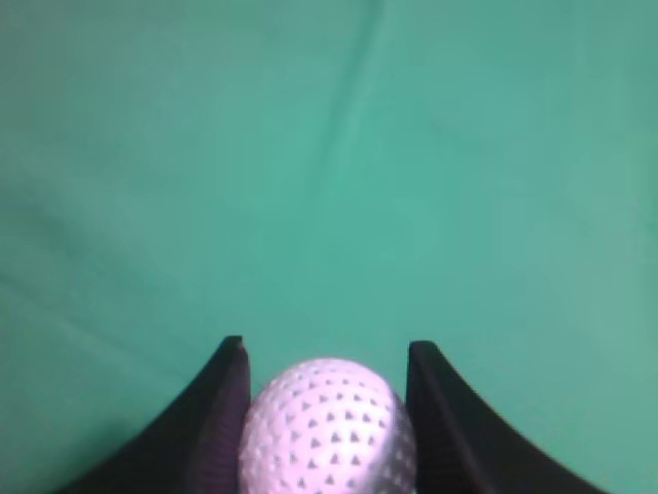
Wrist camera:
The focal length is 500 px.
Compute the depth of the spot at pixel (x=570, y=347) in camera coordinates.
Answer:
258mm
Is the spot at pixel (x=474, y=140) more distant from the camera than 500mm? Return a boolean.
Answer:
false
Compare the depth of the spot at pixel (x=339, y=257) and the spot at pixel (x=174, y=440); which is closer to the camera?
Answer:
the spot at pixel (x=174, y=440)
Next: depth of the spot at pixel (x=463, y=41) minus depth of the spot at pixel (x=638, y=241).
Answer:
58mm
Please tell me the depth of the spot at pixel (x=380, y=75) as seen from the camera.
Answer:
329mm
